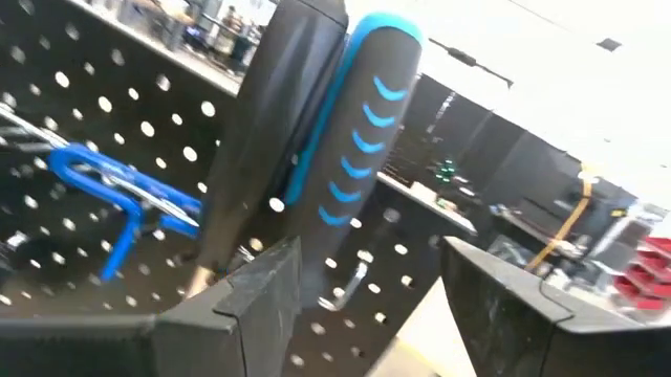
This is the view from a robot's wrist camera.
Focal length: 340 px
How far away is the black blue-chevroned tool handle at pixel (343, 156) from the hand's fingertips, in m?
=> Approximately 0.034 m.
